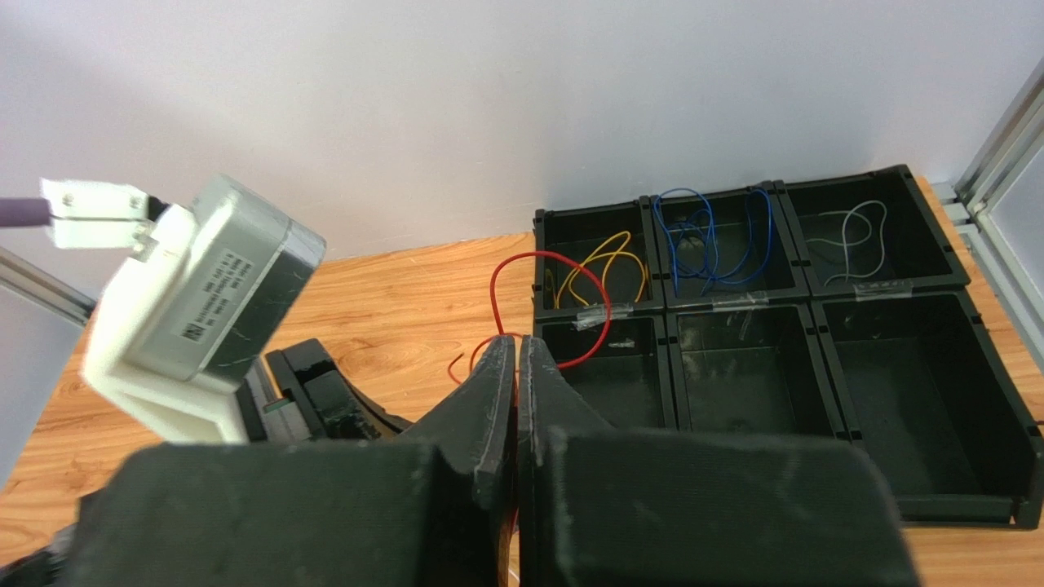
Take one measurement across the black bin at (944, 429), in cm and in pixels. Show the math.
Physical span ≈ 17.6 cm
Edge pixels: (899, 298), (976, 524)
Span in pixels = sqrt((976 - 899)^2 + (524 - 298)^2) = 239 px
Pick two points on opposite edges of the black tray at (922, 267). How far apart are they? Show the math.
Physical span ≈ 12.1 cm
Edge pixels: (795, 245), (939, 225)
Span in pixels = sqrt((939 - 795)^2 + (245 - 225)^2) = 145 px
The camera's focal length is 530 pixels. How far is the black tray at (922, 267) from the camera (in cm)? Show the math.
Depth = focal length * physical span / span in pixels = 530 * 12.1 / 145 = 44.2 cm
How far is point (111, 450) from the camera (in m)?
0.62
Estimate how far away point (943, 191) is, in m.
0.58
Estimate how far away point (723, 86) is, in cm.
48.5
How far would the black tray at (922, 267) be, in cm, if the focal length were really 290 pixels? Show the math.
Depth = focal length * physical span / span in pixels = 290 * 12.1 / 145 = 24.2 cm
